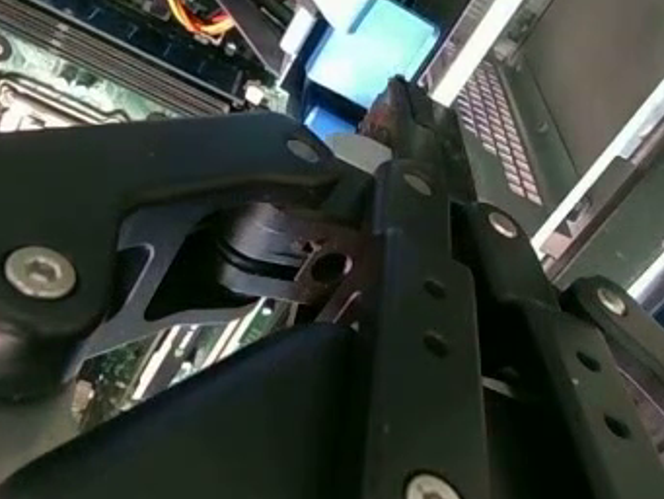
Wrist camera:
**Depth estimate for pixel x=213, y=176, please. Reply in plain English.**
The camera depth at pixel x=213, y=176 is 9.8 cm.

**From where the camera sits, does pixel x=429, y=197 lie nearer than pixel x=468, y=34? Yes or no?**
Yes

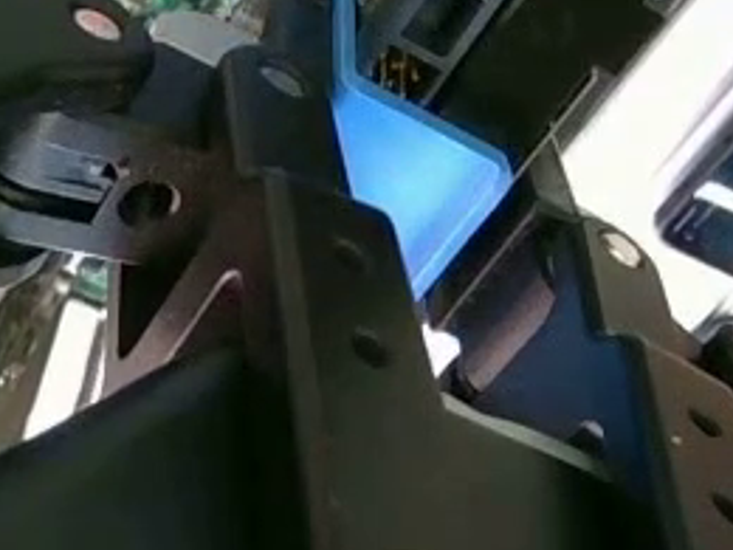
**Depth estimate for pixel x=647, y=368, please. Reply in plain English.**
The camera depth at pixel x=647, y=368 is 10.1 cm.

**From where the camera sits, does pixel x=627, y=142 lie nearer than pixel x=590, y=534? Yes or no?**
No

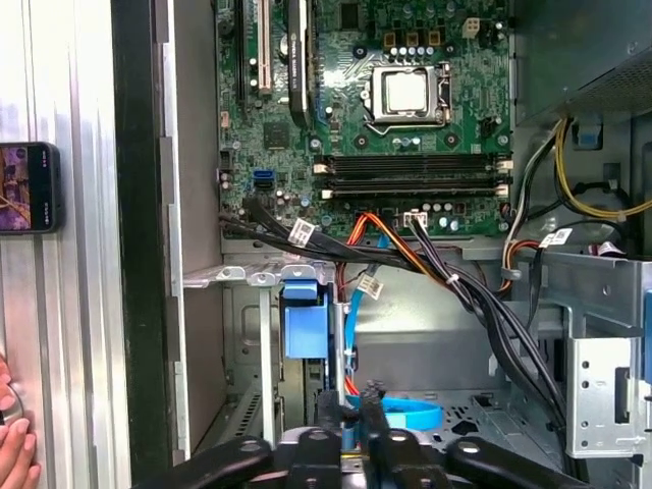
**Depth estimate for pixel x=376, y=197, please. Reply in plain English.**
The camera depth at pixel x=376, y=197 is 33.3 cm.

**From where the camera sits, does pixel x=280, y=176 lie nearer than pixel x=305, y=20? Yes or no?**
No

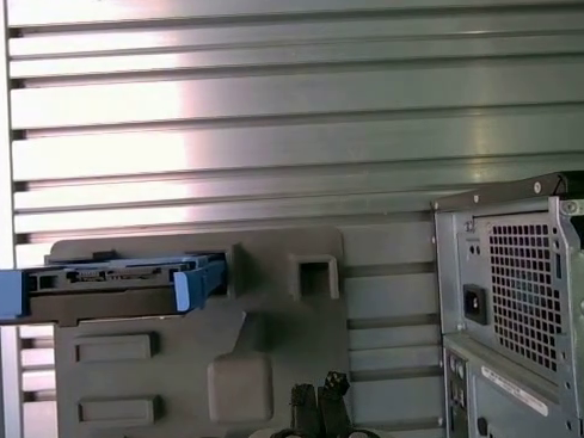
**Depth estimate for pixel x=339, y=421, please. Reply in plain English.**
The camera depth at pixel x=339, y=421 is 12.8 cm.

